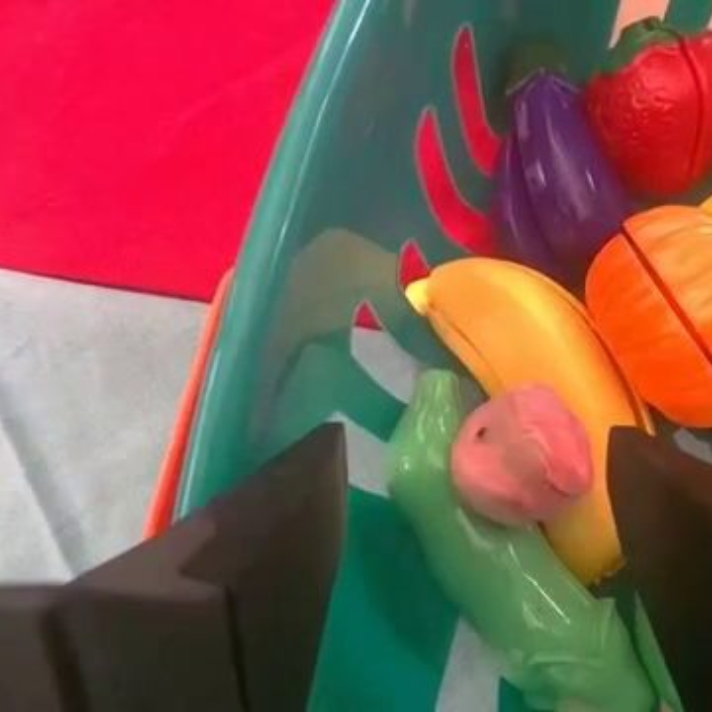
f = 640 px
Which way should the red toy strawberry at (x=667, y=86) slide to reach the nearer side edge of the photo, left or right?
A) left
B) right
Answer:
B)
Suppose a light puff of air blows the banana at (x=509, y=319) slightly toward the camera's left. Do the banana at (x=509, y=319) and the red toy strawberry at (x=667, y=86) end up further apart or closer together?
A) further apart
B) closer together
Answer:
A)
If you crop this photo a little at a time from the top edge, which of the banana at (x=509, y=319) or the red toy strawberry at (x=667, y=86) gets cut off first?
A) the red toy strawberry
B) the banana
Answer:
A)
